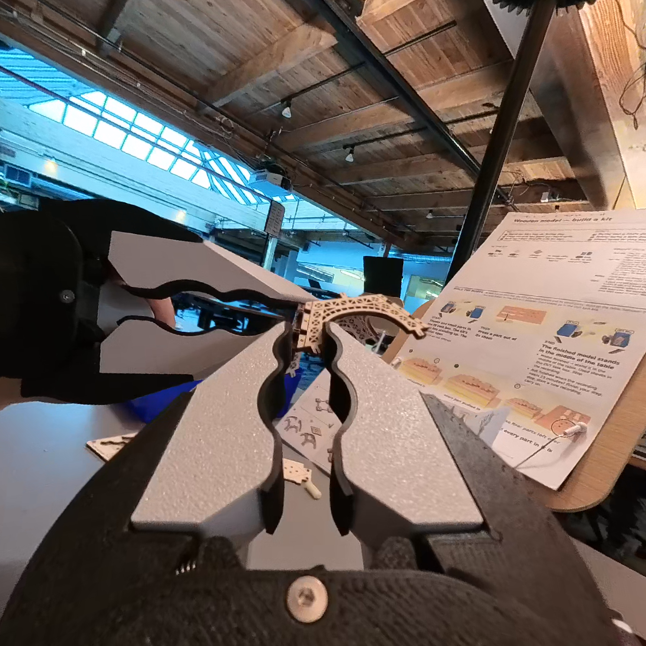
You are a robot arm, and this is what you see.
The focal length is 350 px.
Q1. What's the camera's distance to the surface at (213,246)?
A1. 16.6 centimeters.

Q2. Could you estimate how far the surface at (332,24) is from the camera?
A2. 287.8 centimeters.

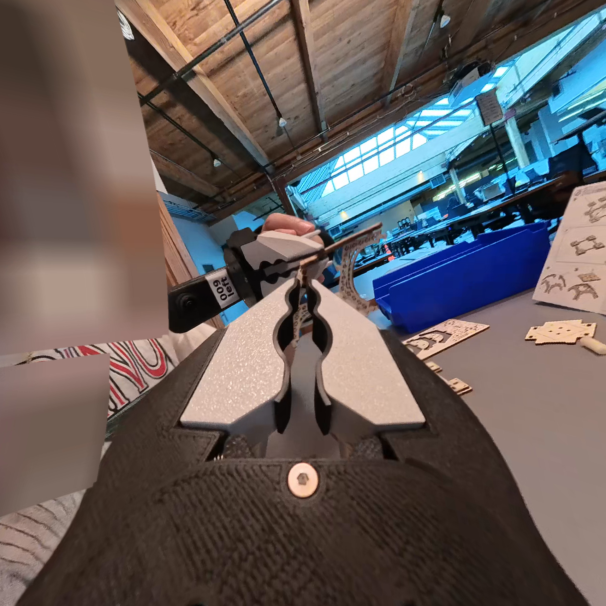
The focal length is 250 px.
Q3. What's the camera's distance to the instruction sheet at (577,249)?
A3. 34.2 centimeters.

Q4. Could you estimate how far the surface at (232,9) is from the camera?
A4. 234.2 centimeters.

